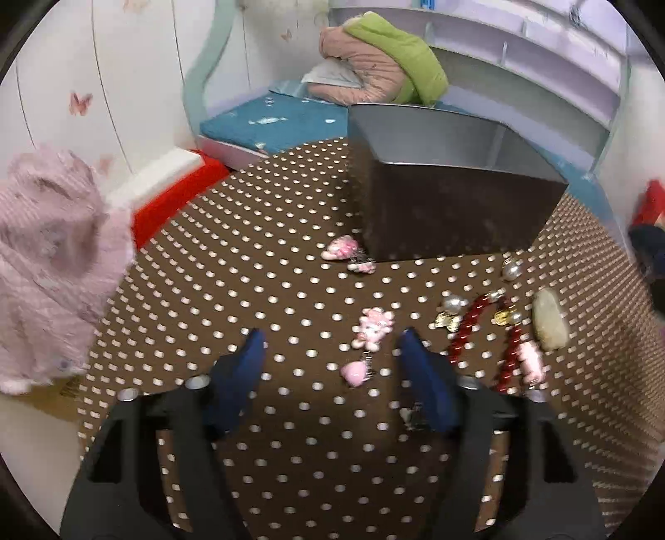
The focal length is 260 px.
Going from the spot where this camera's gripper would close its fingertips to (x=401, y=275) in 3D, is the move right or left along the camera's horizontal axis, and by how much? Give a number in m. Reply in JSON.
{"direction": "right", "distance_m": 0.042}

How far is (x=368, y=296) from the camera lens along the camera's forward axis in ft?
0.465

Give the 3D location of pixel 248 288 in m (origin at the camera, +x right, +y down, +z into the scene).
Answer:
(-0.050, 0.012, 0.146)

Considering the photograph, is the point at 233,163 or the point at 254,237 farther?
the point at 233,163

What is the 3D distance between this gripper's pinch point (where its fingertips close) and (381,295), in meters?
0.036

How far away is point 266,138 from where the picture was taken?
2.868ft

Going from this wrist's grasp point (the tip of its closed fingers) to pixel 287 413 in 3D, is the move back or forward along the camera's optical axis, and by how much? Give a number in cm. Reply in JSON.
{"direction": "back", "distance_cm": 2.7}

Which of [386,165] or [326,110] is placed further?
[326,110]

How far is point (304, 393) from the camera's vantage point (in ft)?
0.359

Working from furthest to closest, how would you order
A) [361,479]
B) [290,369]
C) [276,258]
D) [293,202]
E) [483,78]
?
[483,78], [293,202], [276,258], [290,369], [361,479]

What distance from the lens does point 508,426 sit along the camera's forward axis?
0.178 feet

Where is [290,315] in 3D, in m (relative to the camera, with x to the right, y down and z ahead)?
(-0.023, 0.026, 0.136)

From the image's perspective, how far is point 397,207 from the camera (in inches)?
4.76

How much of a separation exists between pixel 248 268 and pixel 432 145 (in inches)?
6.84

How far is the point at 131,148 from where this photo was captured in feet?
2.679

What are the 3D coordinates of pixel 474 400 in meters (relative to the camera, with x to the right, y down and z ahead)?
(0.043, 0.040, 0.061)

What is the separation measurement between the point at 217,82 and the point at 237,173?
1265mm

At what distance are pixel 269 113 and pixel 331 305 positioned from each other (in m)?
1.234

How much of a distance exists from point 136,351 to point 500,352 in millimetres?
216

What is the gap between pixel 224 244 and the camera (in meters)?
0.170

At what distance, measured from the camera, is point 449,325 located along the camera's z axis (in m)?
0.128

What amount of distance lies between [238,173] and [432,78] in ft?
4.065

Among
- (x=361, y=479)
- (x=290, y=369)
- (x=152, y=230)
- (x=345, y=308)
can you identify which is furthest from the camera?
(x=152, y=230)

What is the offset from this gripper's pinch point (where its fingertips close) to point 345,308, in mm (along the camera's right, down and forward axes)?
(7, -12, 7)

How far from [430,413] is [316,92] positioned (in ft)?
4.691

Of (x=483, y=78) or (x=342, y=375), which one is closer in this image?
(x=342, y=375)

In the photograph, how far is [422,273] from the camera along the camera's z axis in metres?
0.151
